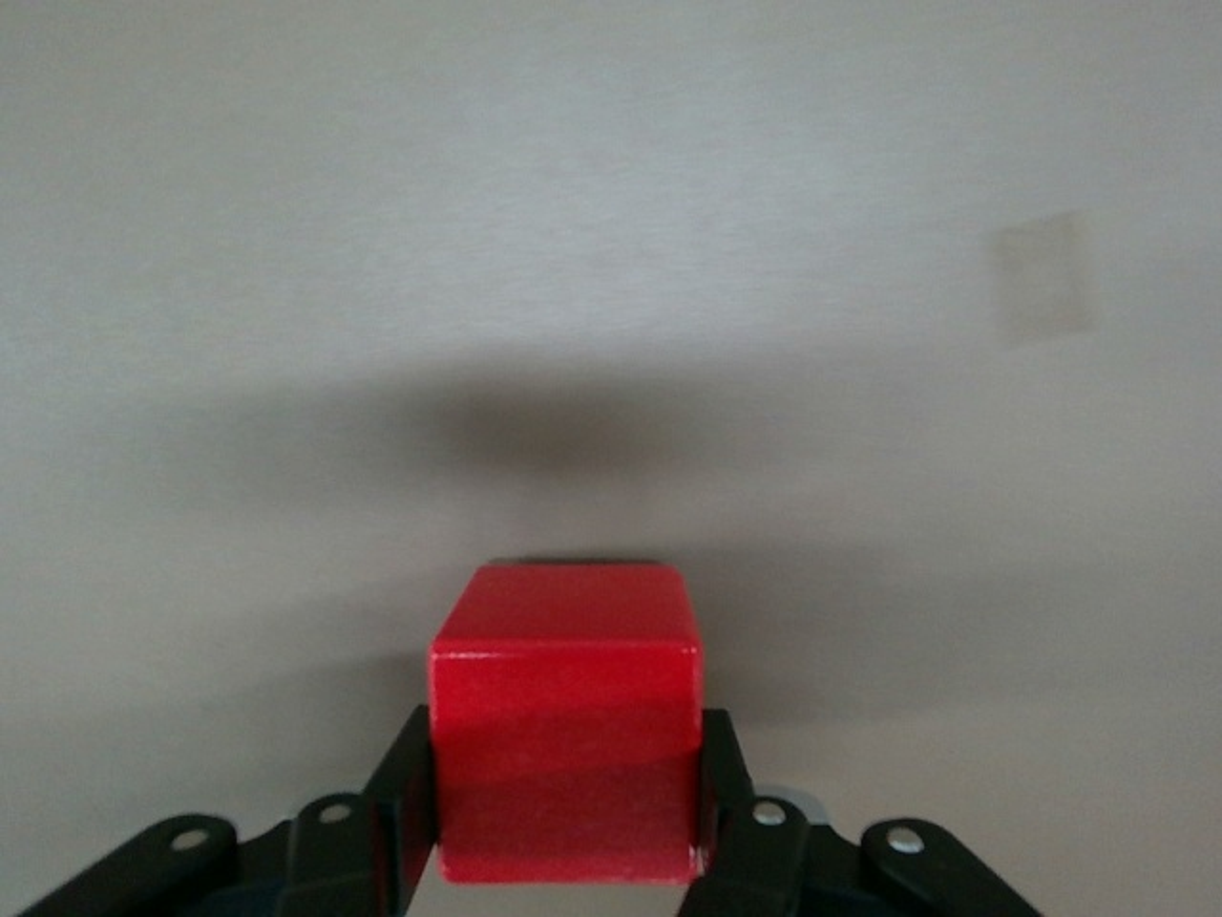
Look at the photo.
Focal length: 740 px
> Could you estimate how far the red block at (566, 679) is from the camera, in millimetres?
137 millimetres
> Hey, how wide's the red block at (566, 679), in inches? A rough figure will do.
2 inches
